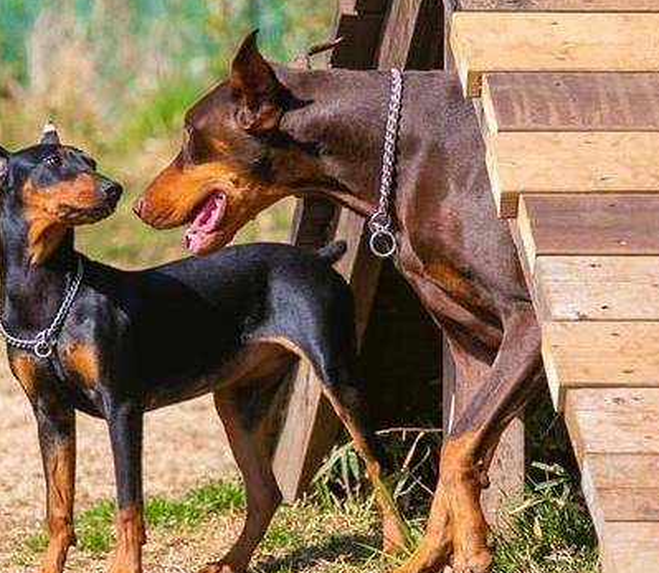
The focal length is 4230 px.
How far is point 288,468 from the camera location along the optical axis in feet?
46.2

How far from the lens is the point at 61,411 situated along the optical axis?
1217 cm

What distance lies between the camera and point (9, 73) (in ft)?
108

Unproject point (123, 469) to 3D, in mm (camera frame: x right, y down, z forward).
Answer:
(-575, 510, 11766)

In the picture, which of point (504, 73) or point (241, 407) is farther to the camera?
point (241, 407)

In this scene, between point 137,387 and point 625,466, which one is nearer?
point 625,466

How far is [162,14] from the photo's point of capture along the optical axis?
101ft

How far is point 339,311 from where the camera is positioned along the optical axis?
41.1 ft

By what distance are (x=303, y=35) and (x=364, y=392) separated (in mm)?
14587

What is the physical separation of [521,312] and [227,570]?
202 centimetres

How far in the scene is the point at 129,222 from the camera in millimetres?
25902

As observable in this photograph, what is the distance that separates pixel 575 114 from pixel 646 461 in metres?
1.61

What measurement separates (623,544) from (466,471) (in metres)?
1.99

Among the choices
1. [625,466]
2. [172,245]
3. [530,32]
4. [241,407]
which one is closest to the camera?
[625,466]

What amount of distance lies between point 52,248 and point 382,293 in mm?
1990

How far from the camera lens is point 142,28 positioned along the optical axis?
31116mm

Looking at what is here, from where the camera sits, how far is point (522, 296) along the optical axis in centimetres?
1079

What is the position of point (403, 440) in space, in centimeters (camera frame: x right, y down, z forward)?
(25, 51, 1409)

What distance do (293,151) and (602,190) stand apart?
5.23 ft

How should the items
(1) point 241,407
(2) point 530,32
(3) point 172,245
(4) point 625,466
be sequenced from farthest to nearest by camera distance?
(3) point 172,245
(1) point 241,407
(2) point 530,32
(4) point 625,466

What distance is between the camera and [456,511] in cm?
1077

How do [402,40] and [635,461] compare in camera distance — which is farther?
[402,40]

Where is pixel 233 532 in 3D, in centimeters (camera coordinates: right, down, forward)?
(-31, 80, 1380)
